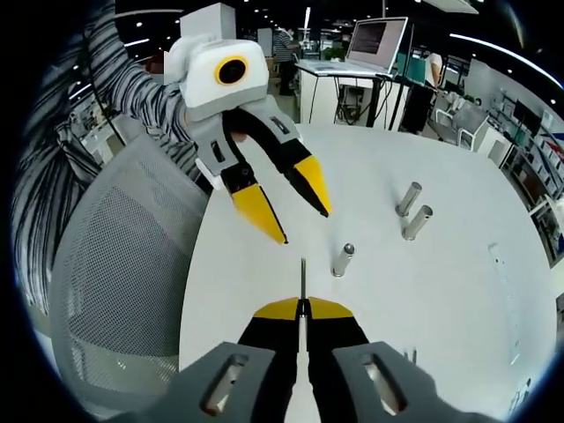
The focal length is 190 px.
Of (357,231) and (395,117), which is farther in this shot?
(395,117)

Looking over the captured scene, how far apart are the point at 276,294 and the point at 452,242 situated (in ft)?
1.035

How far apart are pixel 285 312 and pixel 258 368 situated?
1.77 inches

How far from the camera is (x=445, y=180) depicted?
1.167ft

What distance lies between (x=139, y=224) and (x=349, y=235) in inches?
12.69

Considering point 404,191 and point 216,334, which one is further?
point 404,191

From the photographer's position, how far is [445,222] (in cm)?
27.4

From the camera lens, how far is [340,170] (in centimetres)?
35.7

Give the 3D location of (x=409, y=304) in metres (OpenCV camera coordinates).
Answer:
(0.154, 0.118, 0.193)

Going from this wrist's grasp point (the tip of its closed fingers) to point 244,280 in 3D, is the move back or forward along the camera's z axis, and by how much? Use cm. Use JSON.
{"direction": "forward", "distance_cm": 9.6}

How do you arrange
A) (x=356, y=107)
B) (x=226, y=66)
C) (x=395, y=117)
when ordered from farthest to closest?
(x=356, y=107)
(x=395, y=117)
(x=226, y=66)

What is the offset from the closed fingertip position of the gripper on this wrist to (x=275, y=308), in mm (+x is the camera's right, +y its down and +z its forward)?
(-14, -11, -33)

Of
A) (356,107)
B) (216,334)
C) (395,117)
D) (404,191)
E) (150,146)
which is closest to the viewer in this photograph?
(216,334)

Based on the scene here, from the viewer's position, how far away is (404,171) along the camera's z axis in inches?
14.35

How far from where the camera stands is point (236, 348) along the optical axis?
0.054 meters

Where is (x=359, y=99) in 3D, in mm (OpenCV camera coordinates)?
(876, -1539, 2001)

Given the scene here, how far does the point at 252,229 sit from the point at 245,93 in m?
0.188

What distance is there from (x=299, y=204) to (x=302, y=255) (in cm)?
8.9

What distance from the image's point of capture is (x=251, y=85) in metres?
0.128

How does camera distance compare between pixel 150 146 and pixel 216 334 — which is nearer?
pixel 216 334

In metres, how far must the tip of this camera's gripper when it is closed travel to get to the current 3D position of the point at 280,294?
0.094

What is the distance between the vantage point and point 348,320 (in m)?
0.076

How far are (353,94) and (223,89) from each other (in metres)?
2.711

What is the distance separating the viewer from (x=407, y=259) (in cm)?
23.4

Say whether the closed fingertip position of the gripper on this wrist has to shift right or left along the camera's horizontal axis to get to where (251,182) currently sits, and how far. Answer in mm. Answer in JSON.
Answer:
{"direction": "left", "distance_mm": 33}

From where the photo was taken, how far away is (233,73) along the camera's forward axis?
10.6 centimetres

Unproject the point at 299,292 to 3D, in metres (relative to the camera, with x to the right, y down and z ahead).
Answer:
(0.007, 0.092, 0.213)
